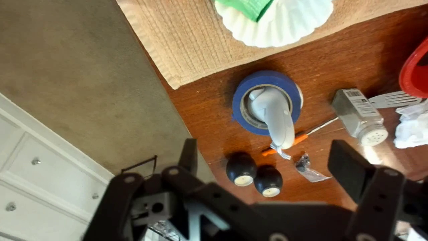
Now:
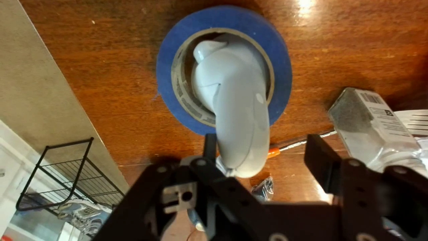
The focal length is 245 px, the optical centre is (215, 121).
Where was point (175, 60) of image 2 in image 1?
[241, 101]
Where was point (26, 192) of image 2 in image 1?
hidden
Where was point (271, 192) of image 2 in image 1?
[309, 163]
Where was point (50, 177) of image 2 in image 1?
hidden
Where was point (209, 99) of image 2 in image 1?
[261, 116]
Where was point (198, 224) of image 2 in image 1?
[264, 192]
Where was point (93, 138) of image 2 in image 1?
[156, 155]
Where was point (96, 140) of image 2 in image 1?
[159, 157]
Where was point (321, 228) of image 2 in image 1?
on the gripper
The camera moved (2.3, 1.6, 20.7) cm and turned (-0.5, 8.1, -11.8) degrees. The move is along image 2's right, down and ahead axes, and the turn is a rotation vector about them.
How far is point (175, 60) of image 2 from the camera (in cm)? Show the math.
Match in image 1: (241, 101)
Lens distortion: small
With the camera's turn undone = (241, 101) rotated by (0.5, -8.1, 11.8) degrees = (210, 101)
Shift in y = 101 - 60 = 41 px
Pixels from centre = 101 - 121 = -20 px
Depth = (focal length · move down - pixels from centre · move ahead) / shift = (245 · 1.6 - (-20) · 20.7) / 41 = (392 - (-414)) / 41 = 806 / 41 = 19.7 cm
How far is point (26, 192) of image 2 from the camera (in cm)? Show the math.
Match in image 1: hidden, so can't triangulate
Depth ≈ 132.3 cm
